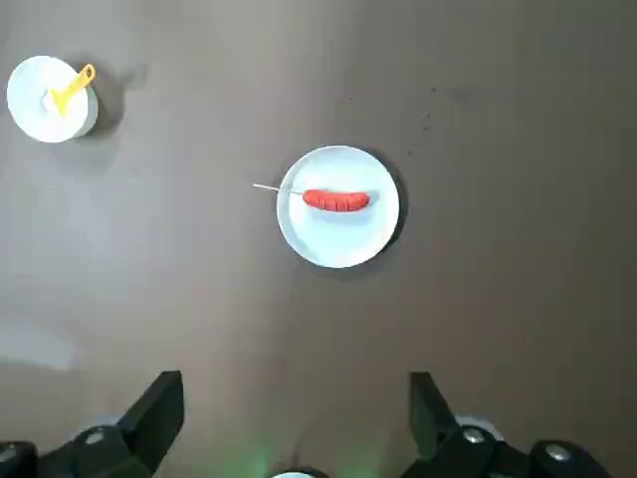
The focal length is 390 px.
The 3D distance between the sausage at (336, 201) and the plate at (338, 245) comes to 7.5 centimetres.
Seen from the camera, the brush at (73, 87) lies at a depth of 54.2 centimetres.
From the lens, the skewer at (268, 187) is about 59.9 centimetres away.
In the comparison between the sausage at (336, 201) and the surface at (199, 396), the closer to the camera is the sausage at (336, 201).
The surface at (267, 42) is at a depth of 56.4 centimetres.
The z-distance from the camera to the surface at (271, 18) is 55.8 centimetres.
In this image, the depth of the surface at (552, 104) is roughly 56.0 centimetres.
